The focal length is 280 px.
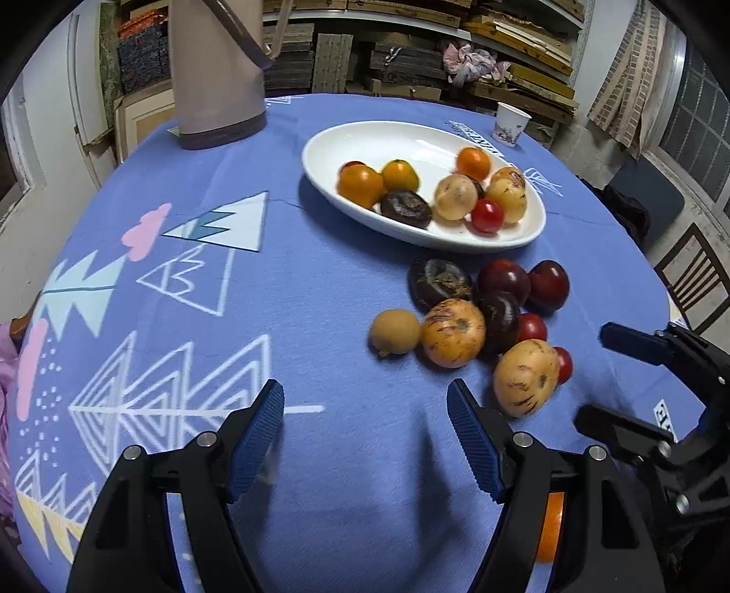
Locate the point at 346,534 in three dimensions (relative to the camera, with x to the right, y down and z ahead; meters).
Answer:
(-0.010, 0.111, 0.107)

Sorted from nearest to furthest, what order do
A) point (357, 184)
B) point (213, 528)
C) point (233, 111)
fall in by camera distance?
point (213, 528) → point (357, 184) → point (233, 111)

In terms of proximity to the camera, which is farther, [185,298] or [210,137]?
[210,137]

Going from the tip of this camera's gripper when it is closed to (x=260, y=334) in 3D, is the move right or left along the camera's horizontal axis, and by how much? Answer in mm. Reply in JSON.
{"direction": "left", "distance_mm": 66}

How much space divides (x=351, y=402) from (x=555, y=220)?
0.345m

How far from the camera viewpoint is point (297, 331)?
0.561 ft

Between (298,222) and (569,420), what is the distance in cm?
26.8

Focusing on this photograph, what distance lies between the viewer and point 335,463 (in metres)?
0.129

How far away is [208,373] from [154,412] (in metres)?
0.045

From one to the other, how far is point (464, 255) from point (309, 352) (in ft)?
0.497

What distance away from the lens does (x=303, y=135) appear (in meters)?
0.351

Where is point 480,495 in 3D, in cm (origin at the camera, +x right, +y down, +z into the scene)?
(6.3, 10.2, 12.2)

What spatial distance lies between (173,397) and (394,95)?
4.842ft

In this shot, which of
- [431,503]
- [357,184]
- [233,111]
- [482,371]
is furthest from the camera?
[233,111]

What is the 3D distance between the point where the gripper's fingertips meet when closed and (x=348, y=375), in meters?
0.029

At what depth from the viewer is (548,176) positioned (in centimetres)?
39.3

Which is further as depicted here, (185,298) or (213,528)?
(185,298)

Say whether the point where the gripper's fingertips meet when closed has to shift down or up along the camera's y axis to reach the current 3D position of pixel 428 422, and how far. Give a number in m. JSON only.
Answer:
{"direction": "down", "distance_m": 0.027}

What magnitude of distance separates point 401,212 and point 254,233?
0.123 meters

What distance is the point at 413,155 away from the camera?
32.1 cm

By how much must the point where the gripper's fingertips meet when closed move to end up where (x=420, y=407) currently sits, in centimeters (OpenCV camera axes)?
(3.1, 2.0, 2.0)

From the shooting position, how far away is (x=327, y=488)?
4.74 inches

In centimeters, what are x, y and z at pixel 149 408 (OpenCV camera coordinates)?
(-13.2, 6.0, 12.6)

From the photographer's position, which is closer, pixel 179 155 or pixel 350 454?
pixel 350 454

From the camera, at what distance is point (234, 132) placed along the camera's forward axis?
331 millimetres

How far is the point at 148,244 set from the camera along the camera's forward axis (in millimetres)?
201

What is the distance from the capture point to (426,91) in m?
1.063
